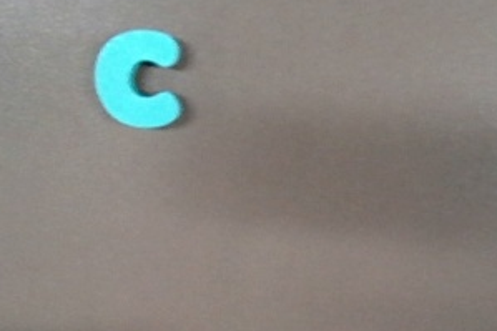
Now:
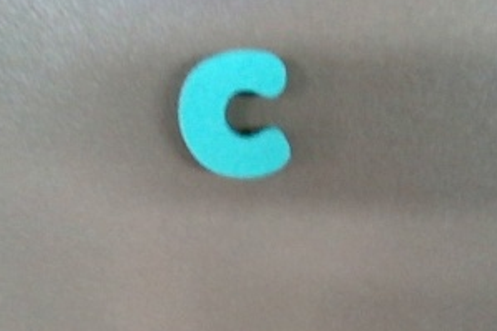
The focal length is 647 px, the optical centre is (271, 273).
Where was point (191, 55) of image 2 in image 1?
[110, 32]
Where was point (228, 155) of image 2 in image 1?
[131, 109]
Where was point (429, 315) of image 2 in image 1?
[292, 253]
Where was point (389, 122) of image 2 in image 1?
[262, 94]
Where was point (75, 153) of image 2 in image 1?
[16, 102]
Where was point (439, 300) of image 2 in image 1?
[301, 241]
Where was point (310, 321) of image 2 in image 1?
[196, 252]
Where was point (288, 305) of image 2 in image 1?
[179, 237]
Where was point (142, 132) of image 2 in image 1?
[69, 89]
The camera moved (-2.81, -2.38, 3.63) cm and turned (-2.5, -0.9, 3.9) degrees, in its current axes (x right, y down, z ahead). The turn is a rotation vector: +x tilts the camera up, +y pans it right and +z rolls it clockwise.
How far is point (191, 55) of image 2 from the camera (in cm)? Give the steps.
In image 1: (110, 32)
Lens distortion: small
Without the rotation = (110, 32) rotated by (2.5, 0.9, -3.9) degrees = (101, 12)
Disparity in x = 101 - 191 = -90 px
Pixels from centre = 101 - 271 = -170 px
Depth = (focal length × move right - pixels from centre × move ahead) / disparity = (647 × (-2.81) - (-170) × 3.63) / (-90) = (-1818.07 - (-617.1)) / (-90) = -1200.97 / (-90) = 13.3 cm
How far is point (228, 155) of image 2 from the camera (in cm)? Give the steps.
In image 1: (131, 109)
Lens distortion: small
Without the rotation = (131, 109) rotated by (2.5, 0.9, -3.9) degrees = (128, 89)
Disparity in x = 128 - 228 = -100 px
Pixels from centre = 128 - 271 = -143 px
Depth = (focal length × move right - pixels from centre × move ahead) / disparity = (647 × (-2.81) - (-143) × 3.63) / (-100) = (-1818.07 - (-519.09)) / (-100) = -1298.98 / (-100) = 13.0 cm
